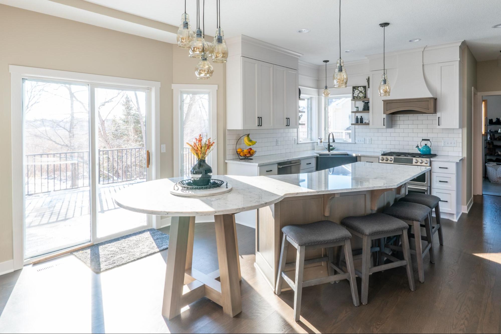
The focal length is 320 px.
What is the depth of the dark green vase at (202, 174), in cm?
257.0
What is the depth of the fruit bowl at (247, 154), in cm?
488.3
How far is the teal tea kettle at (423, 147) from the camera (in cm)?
534.0
